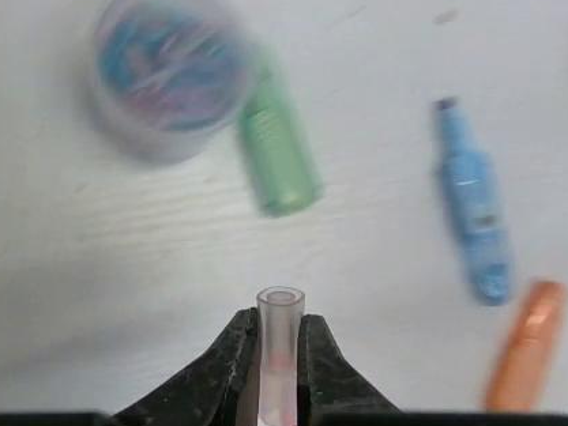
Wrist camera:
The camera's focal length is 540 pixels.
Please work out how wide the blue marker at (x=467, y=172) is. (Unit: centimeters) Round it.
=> Around 3 centimeters
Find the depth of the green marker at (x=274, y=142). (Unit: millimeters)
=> Around 250 millimeters
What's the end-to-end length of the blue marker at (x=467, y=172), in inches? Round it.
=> Around 5 inches
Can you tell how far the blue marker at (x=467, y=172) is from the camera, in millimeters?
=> Around 290 millimeters
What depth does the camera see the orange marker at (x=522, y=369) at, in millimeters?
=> Around 303 millimeters
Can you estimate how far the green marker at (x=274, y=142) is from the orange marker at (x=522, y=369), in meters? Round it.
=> Around 0.19 meters
